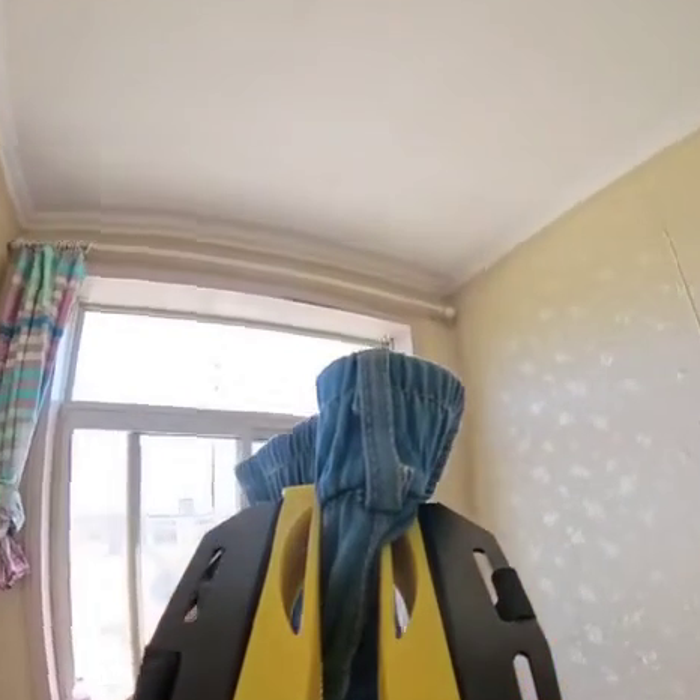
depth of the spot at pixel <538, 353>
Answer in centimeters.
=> approx. 201.7cm
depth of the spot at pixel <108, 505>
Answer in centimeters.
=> approx. 161.5cm
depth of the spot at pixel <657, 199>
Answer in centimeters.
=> approx. 155.9cm
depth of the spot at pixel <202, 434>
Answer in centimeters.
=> approx. 195.2cm
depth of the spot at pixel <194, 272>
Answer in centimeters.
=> approx. 202.6cm
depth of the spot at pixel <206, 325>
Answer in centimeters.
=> approx. 225.2cm
